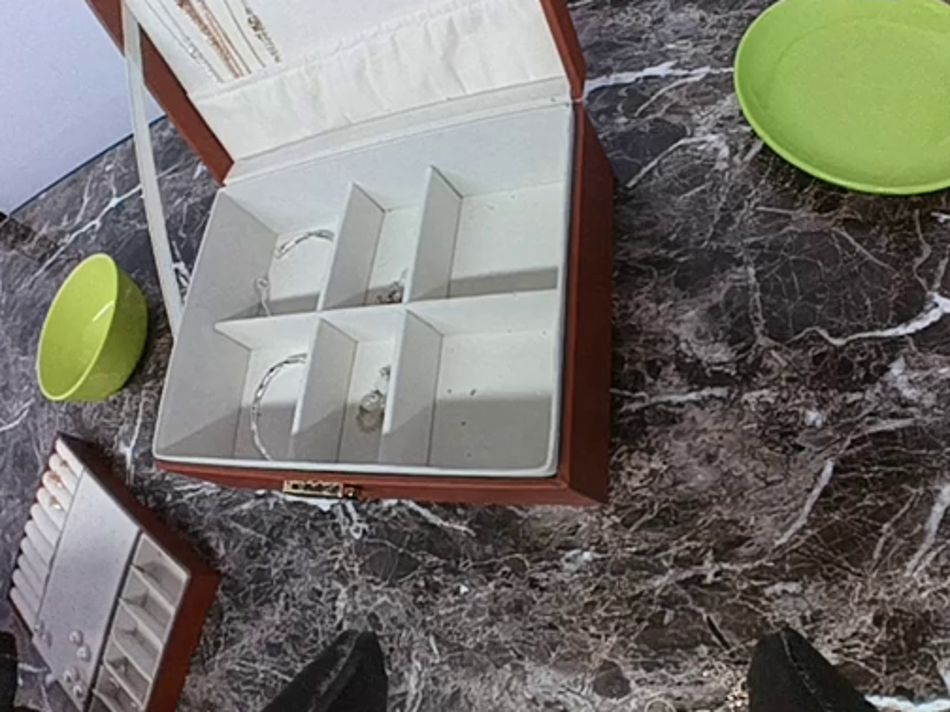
If the photo were rotated a quarter turn clockwise, would the bowl at (112, 328) end up nearer the top or bottom? Return JSON.
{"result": "top"}

To push the lime-green plate at (866, 81) aside, should the gripper travel along the left or right part of the frame? Return JSON.
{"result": "right"}

